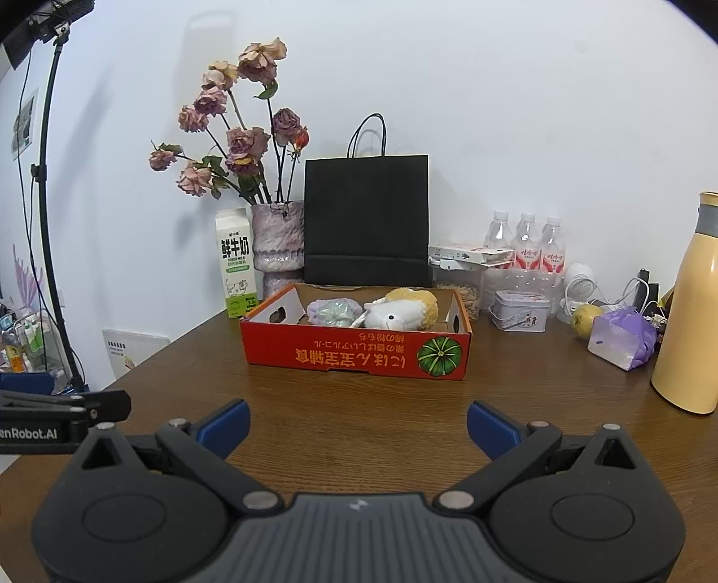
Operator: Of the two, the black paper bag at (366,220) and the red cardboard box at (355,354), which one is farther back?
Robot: The black paper bag
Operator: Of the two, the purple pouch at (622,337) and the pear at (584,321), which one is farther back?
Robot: The pear
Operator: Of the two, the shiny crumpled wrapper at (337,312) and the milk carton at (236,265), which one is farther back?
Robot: The milk carton
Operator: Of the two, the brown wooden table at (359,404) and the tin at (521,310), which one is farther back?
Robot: The tin
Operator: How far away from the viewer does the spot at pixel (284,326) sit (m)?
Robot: Around 0.456 metres
